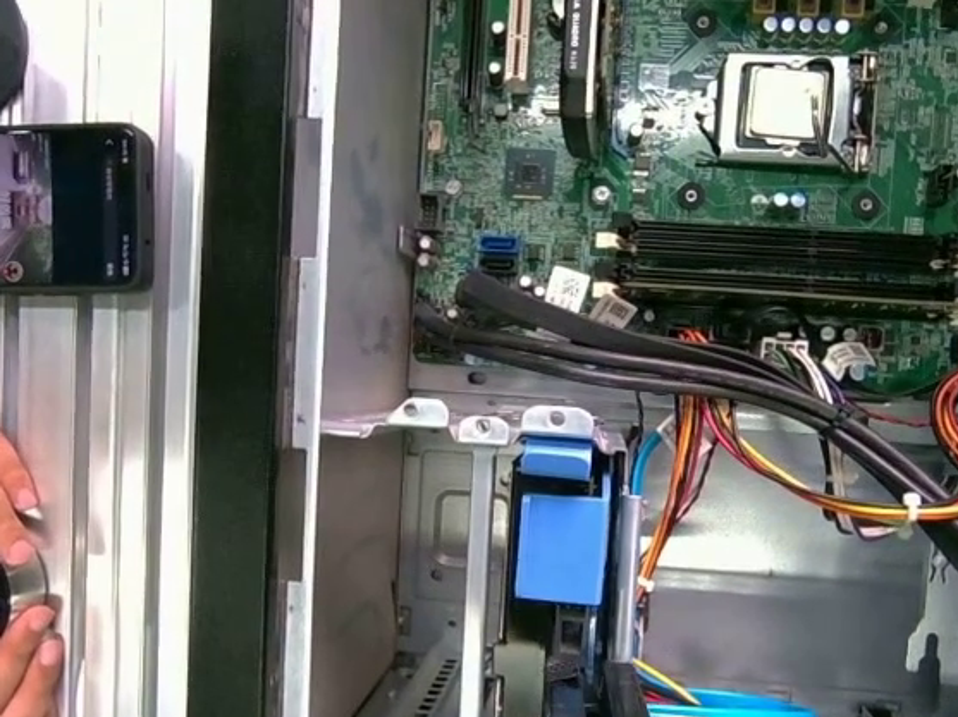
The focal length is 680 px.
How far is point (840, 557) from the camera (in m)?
0.31
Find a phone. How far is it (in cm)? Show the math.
Location: (74, 181)
Edges: (77, 124), (77, 293)
Size in the image = 293 - 124 = 169 px
True size ≈ 7.9 cm
Depth = focal length × true size / size in the image = 680 × 7.9 / 169 = 31.8 cm
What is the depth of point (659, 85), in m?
0.29
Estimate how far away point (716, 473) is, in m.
0.32
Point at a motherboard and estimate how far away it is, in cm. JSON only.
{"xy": [754, 172], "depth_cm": 29.2}
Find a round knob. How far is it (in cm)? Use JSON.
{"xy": [24, 588], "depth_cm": 34.0}
